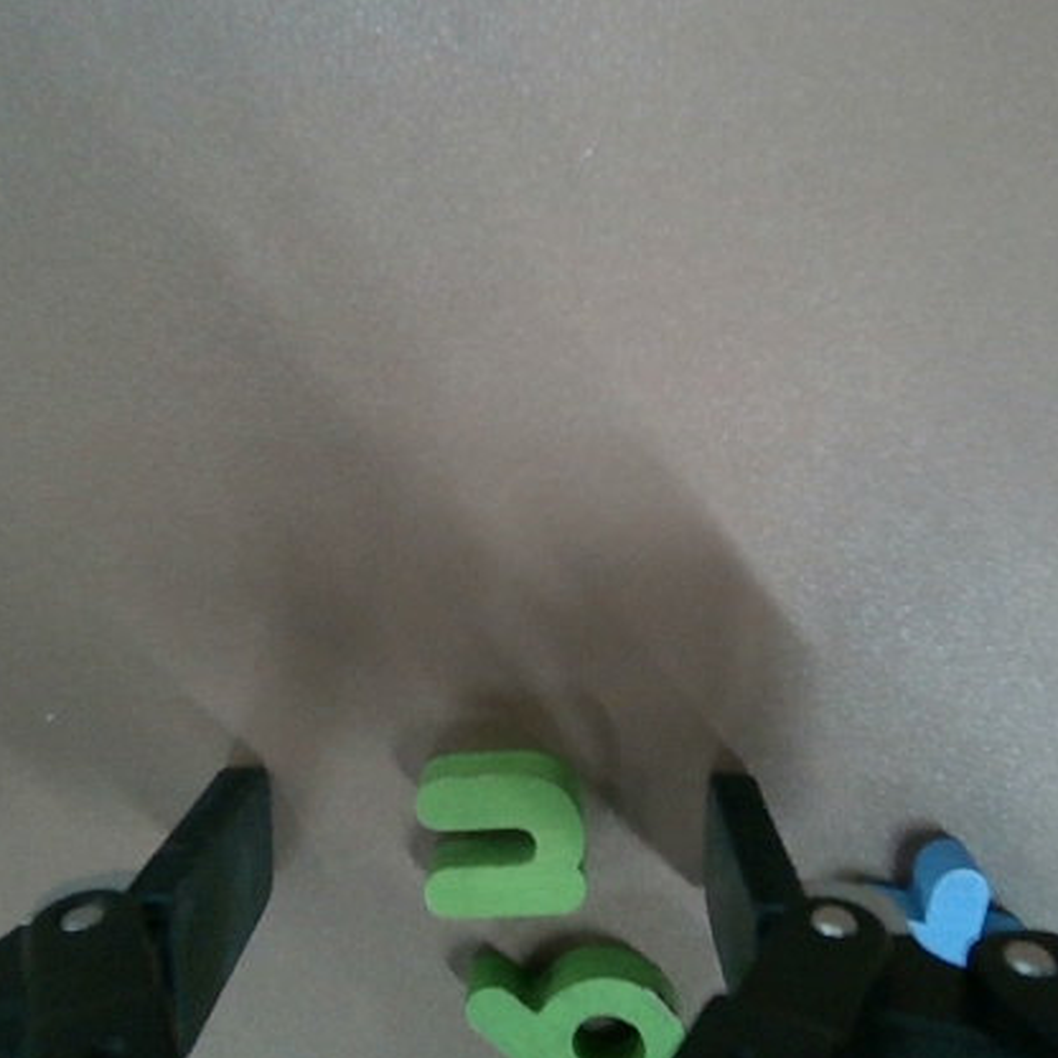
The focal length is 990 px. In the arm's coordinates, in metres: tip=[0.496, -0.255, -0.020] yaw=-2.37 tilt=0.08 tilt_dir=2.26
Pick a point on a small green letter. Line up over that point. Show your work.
Small green letter: pixel (502, 832)
Where the gripper would land: (485, 846)
Error right in the image ~ 0.003 m
Error up in the image ~ 0.009 m
Image right, in the arm's axes = (cos(yaw), sin(yaw)) = (cos(-2.37), sin(-2.37)) = (-0.717, -0.697)
Image up, in the arm's axes = (-sin(yaw), cos(yaw)) = (0.697, -0.717)
Move = error right * image right + error up * image up = 0.003 * (-0.717, -0.697) + 0.009 * (0.697, -0.717) = (0.004, -0.009) m
Goal = tip + move = (0.496, -0.255) + (0.004, -0.009) = (0.500, -0.264) m
Distance to move = sqrt(0.004**2 + (-0.009)**2) = 0.010 m
Already lined up (within 0.02 m)? 0.010 < 0.02, so yes
